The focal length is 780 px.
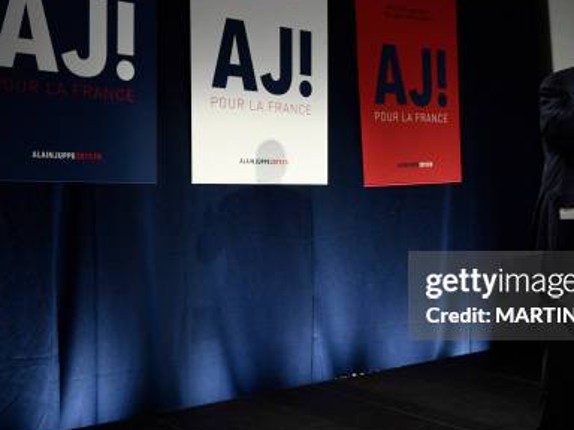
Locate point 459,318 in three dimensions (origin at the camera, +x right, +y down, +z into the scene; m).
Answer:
(1.00, 0.60, 4.52)

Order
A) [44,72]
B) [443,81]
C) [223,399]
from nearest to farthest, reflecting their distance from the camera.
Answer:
[44,72] → [223,399] → [443,81]

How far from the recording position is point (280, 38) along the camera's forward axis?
11.9ft

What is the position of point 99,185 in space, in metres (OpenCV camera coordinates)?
(-0.76, -0.12, 3.20)

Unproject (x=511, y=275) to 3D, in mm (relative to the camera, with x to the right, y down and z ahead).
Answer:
(1401, 378, 4819)

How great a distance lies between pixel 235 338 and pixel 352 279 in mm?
732

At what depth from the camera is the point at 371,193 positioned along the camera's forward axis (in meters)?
4.06

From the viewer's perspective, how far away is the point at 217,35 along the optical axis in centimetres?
344

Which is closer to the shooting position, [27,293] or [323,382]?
[27,293]

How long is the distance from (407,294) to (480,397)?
789 mm

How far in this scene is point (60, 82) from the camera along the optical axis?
121 inches

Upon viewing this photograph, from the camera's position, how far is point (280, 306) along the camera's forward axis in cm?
373

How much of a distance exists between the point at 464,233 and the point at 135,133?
6.85 ft

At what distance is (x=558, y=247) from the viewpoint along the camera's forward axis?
2319 mm

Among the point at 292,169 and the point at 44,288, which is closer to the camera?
the point at 44,288

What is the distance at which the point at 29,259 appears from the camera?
9.99ft

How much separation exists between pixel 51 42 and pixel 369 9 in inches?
65.1

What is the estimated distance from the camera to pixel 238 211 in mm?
3581

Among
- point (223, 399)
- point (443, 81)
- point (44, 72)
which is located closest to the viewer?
point (44, 72)

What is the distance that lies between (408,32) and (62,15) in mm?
1862

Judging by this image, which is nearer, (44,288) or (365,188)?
(44,288)

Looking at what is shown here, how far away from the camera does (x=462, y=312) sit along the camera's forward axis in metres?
4.55

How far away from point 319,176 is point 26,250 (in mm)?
1420
